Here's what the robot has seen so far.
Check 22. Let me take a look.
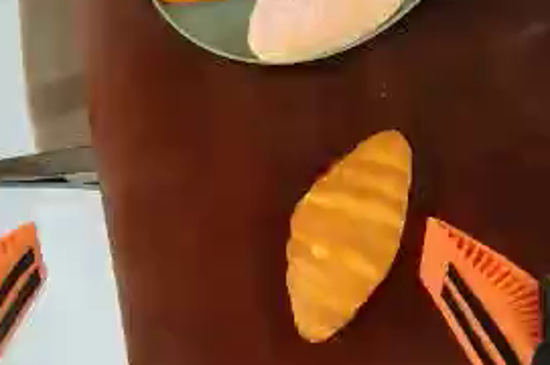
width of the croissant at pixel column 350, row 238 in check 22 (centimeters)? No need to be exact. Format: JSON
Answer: {"result_cm": 7}
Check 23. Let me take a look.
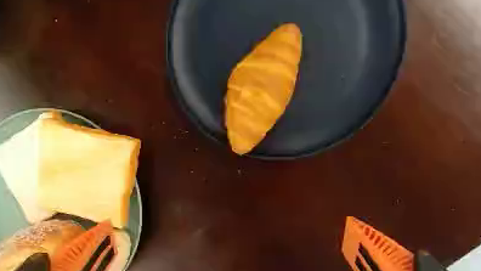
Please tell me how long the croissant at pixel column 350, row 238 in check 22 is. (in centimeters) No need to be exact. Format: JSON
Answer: {"result_cm": 13}
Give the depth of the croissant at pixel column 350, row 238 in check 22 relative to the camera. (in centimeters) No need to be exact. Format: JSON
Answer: {"result_cm": 29}
